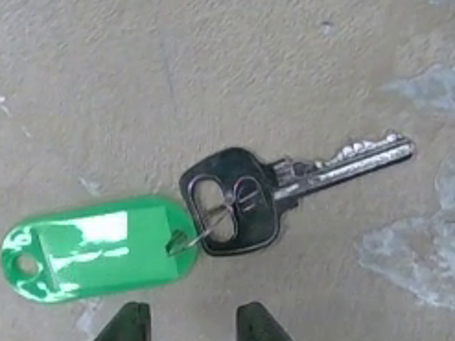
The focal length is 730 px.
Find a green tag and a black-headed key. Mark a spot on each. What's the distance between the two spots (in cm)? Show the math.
Green tag: at (115, 246), depth ≈ 17.2 cm
Black-headed key: at (262, 190), depth ≈ 16.6 cm
Difference across the image ≈ 3.7 cm
Depth difference = 17.2 − 16.6 = 0.6 cm
Straight-line distance = √(difference across the image² + depth difference²) = √(3.7² + 0.6²) = 3.7 cm
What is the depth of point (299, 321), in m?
0.177
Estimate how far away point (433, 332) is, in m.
0.175
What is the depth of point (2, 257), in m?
0.177
